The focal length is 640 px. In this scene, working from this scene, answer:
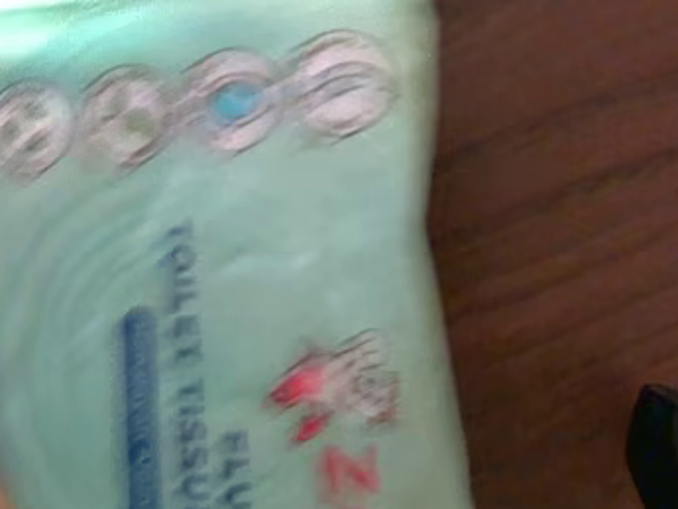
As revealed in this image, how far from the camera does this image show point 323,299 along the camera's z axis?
10.4 centimetres

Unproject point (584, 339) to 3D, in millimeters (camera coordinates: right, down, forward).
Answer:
(39, 13, 105)

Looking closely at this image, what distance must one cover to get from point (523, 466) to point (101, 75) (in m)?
0.095

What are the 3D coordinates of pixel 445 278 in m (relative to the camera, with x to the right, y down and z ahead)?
(0.017, 0.004, 0.106)

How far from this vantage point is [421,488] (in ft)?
0.344

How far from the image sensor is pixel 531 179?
104mm

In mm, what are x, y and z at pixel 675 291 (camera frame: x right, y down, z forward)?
(52, 6, 103)

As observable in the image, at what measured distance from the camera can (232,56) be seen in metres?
0.103

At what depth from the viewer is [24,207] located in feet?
0.345

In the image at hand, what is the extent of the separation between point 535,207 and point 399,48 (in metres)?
0.034

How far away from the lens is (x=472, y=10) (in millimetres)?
104

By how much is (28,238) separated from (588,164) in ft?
0.306

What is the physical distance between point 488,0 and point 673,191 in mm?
42

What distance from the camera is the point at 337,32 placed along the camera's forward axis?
0.103m

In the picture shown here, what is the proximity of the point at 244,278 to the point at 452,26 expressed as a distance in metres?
0.054

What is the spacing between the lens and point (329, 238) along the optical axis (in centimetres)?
10.4

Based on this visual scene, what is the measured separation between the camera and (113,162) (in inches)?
4.08

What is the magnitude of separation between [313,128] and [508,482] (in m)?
0.065
